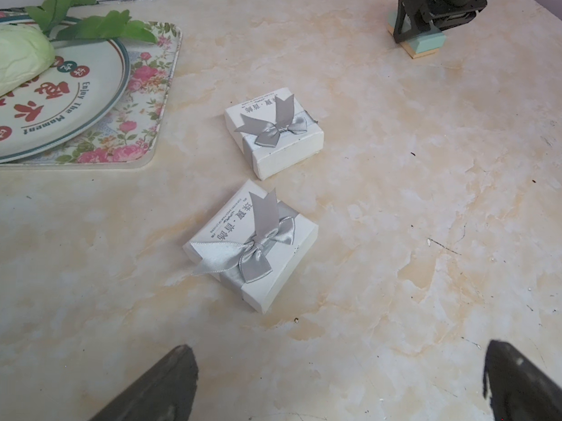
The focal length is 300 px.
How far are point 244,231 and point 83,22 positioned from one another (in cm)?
31.3

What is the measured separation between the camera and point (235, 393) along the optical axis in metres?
0.233

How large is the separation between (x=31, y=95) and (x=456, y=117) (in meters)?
0.478

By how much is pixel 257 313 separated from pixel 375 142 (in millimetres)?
213

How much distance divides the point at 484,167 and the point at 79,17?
21.50 inches

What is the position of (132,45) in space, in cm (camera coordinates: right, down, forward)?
(-18.0, -19.4, 40.8)

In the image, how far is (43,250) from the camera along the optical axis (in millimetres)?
289

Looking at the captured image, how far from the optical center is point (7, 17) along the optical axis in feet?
1.252

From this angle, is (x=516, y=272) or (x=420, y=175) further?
(x=420, y=175)

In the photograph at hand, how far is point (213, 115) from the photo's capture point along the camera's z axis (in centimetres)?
35.8

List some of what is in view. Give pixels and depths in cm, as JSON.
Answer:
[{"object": "pale green box", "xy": [428, 44], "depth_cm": 39.9}]

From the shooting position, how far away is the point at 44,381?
24.4cm

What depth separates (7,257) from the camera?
28.6 centimetres

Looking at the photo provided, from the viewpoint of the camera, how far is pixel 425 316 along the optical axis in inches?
9.79

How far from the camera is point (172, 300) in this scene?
26.5 cm

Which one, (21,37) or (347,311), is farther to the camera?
(21,37)

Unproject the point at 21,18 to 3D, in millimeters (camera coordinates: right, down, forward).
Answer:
(-281, -201, 385)

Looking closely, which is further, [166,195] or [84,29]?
[84,29]
